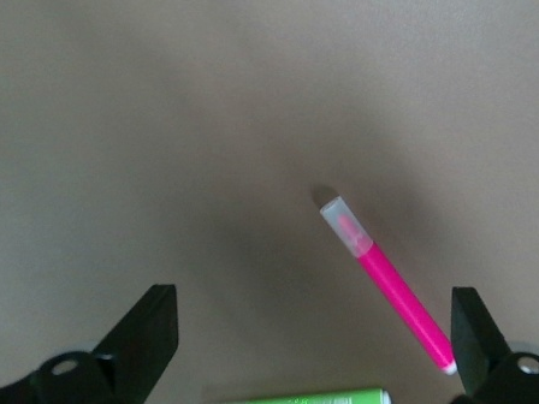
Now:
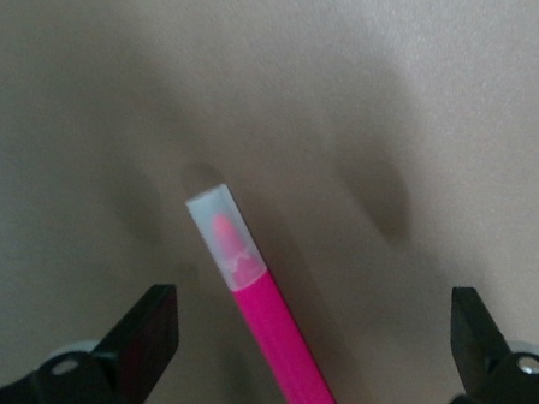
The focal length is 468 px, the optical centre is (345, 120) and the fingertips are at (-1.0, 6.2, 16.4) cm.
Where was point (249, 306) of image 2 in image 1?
[369, 266]
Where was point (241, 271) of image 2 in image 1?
[360, 245]
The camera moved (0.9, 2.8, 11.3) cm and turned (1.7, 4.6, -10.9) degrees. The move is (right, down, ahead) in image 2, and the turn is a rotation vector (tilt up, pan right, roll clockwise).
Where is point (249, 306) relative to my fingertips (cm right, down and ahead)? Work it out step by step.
Match in image 1: (369, 266)
Lens distortion: small
With the camera's turn undone = (369, 266) rotated by (-1.7, -4.6, 10.9) degrees = (302, 280)
Shift in x = 302 − 249 = 53 px
Pixels from centre = 302 − 345 = -43 px
Depth = (focal length × move right − pixels from centre × move ahead) ÷ shift = (468 × 0.9 − (-43) × 11.3) ÷ 53 = (421.2 − (-485.9)) ÷ 53 = 907.1 ÷ 53 = 17.1 cm
Right of the camera = (x − centre x) × depth ÷ focal length = (249 − 345) × 17.1 ÷ 468 = -3.5 cm
Down from the camera = (y − centre y) × depth ÷ focal length = (306 − 120) × 17.1 ÷ 468 = 6.8 cm
From the fingertips = (right, down, depth) − fingertips = (-3.5, 6.8, 17.1) − (-1.0, 6.2, 16.4) = (-2.5, 0.6, 0.7) cm
Would closing now pinch that exact spot? maybe
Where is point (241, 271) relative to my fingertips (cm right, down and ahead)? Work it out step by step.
Match in image 1: (360, 245)
Lens distortion: small
With the camera's turn undone = (360, 245) rotated by (-1.7, -4.6, 10.9) degrees = (297, 257)
Shift in x = 297 − 241 = 56 px
Pixels from centre = 297 − 345 = -48 px
Depth = (focal length × move right − pixels from centre × move ahead) ÷ shift = (468 × 0.9 − (-48) × 11.3) ÷ 56 = (421.2 − (-542.4)) ÷ 56 = 963.6 ÷ 56 = 17.2 cm
Right of the camera = (x − centre x) × depth ÷ focal length = (241 − 345) × 17.2 ÷ 468 = -3.8 cm
Down from the camera = (y − centre y) × depth ÷ focal length = (271 − 120) × 17.2 ÷ 468 = 5.5 cm
From the fingertips = (right, down, depth) − fingertips = (-3.8, 5.5, 17.2) − (-1.0, 6.2, 16.4) = (-2.8, -0.7, 0.8) cm
Would closing now pinch that exact spot? maybe
